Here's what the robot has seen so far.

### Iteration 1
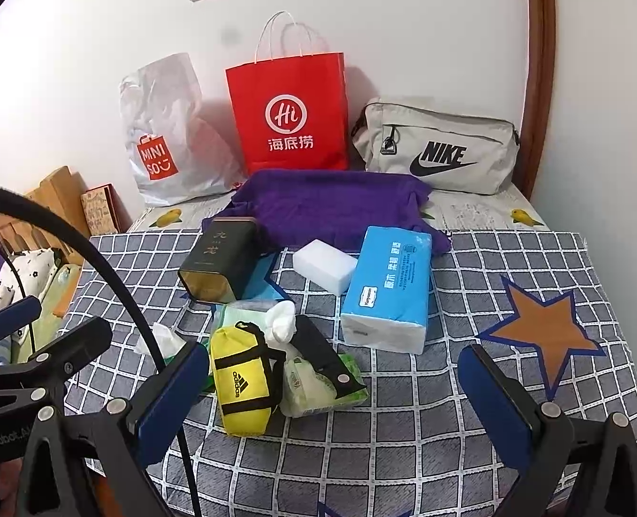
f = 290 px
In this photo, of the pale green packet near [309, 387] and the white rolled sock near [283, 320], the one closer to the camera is the pale green packet.

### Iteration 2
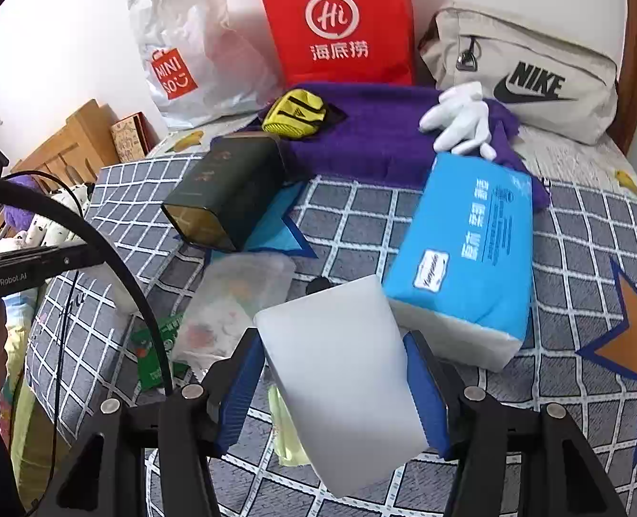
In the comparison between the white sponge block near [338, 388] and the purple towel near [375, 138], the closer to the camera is the white sponge block.
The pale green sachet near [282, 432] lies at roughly 14.5 centimeters from the camera.
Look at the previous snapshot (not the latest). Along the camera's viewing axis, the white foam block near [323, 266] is 37.5 centimeters out.
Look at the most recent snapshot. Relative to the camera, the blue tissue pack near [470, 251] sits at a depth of 15.6 centimeters.
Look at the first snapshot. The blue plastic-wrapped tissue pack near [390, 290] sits 29.7 centimeters from the camera.
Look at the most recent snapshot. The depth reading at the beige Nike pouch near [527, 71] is 27.6 centimeters.
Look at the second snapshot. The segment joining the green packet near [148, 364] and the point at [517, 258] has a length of 28.6 centimeters.
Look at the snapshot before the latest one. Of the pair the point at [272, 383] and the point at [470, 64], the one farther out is the point at [470, 64].
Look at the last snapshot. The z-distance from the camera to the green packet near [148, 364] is 20.7 centimeters.
